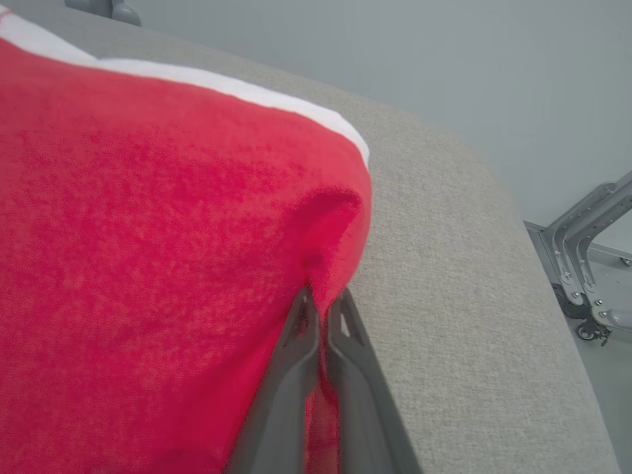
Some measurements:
(1) I want to know how far pixel (438, 349) is from the camera. [mm] Number only.
Solution: 144
(2) Checking: how far is pixel (494, 424) from pixel (560, 94)? [mm] Number only.
Solution: 614
(3) Looking at this photo, is pixel (549, 303) farther from the camera than pixel (560, 94)? (yes/no)
Solution: no
(4) Give me the range from the camera to pixel (494, 424). [mm] Number only.
Solution: 129
(5) Distance of pixel (570, 432) from the lens? [mm] Number only.
Solution: 139
(6) Is it more than 120 millimetres from the camera to pixel (428, 238)? (yes/no)
Solution: yes
(7) From this vantage point, how far off is pixel (447, 274)? [mm] Number only.
Solution: 177
